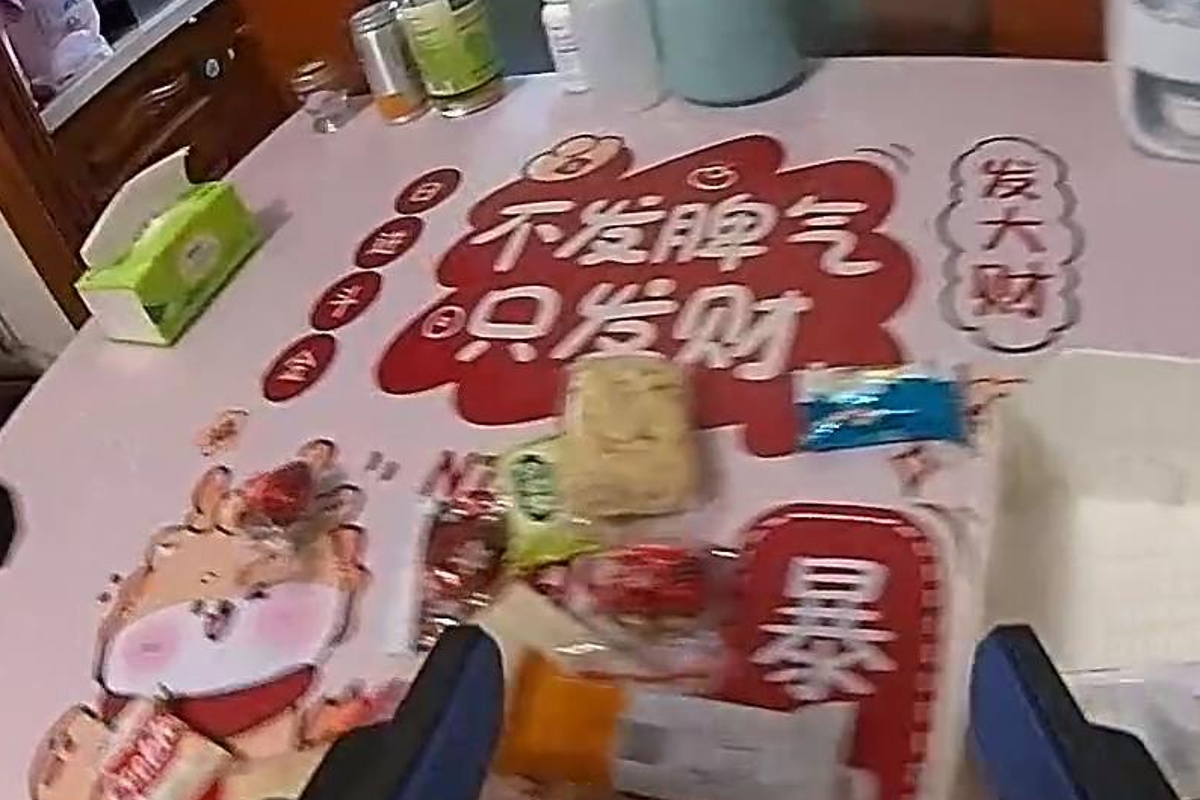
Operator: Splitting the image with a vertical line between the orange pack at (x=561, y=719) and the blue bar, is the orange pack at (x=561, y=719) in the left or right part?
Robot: left
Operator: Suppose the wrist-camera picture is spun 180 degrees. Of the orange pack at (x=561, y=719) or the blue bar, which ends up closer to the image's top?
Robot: the orange pack
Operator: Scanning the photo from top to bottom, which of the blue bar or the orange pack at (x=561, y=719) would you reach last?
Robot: the orange pack
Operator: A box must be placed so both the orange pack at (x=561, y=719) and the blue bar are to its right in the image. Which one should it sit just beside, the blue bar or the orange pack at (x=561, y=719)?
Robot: the orange pack
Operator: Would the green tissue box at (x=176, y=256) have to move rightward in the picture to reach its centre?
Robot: yes
